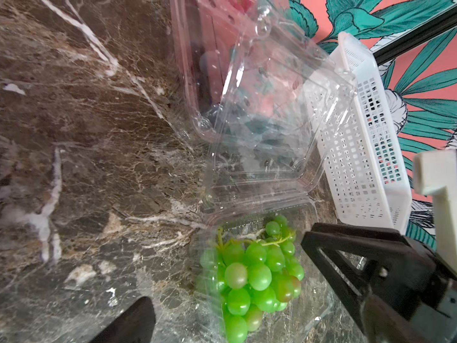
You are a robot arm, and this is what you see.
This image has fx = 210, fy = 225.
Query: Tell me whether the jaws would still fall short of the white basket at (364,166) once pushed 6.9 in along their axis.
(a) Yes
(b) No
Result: a
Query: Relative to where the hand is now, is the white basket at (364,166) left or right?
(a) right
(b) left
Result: a
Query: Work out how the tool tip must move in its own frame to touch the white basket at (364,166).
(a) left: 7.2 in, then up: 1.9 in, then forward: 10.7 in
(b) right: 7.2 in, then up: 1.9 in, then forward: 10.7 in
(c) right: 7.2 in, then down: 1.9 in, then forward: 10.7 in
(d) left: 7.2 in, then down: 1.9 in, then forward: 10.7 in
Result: c
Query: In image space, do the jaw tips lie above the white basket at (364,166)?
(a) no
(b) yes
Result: a
